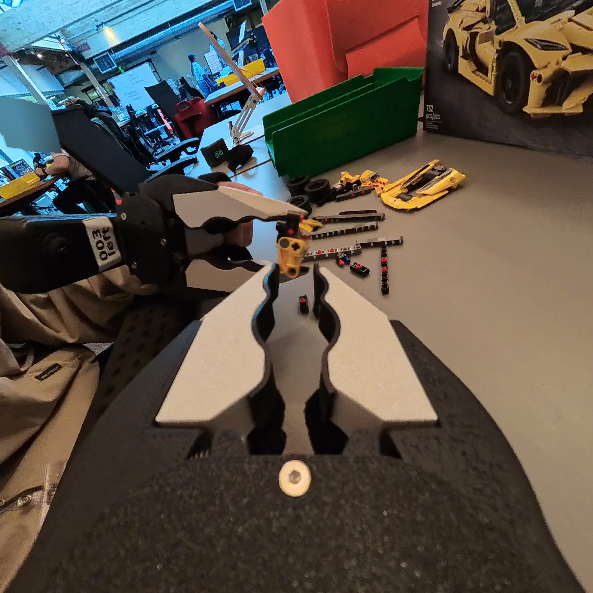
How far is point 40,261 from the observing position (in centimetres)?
15.6

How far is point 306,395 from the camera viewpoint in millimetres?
216

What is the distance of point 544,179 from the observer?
305 mm

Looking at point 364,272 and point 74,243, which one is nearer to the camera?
point 74,243

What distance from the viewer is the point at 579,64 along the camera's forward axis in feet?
0.908

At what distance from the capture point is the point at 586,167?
0.296 m

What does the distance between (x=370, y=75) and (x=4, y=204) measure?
3450 millimetres

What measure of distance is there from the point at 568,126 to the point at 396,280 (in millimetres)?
288

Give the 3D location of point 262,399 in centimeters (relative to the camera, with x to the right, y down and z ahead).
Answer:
(-0.9, 2.7, 7.1)

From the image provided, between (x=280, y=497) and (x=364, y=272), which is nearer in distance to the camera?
(x=280, y=497)

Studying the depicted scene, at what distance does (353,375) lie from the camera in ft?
0.244

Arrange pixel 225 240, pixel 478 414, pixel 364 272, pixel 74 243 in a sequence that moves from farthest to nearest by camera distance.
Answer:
pixel 364 272 > pixel 225 240 > pixel 74 243 > pixel 478 414

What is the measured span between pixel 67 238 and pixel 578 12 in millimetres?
506

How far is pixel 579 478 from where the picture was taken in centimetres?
13.5

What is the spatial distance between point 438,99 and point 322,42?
1.051 feet

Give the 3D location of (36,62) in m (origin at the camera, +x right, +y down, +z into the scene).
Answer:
(-4.770, -4.300, 4.917)

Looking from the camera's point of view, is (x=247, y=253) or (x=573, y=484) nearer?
(x=573, y=484)

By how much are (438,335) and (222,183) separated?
212mm

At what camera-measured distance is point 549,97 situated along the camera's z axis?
31.1 centimetres

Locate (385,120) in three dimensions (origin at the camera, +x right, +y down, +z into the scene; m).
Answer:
(0.165, -0.323, 0.483)

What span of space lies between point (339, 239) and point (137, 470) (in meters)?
0.336

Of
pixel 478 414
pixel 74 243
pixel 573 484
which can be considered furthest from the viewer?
pixel 74 243

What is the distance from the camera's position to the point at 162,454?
0.057 meters
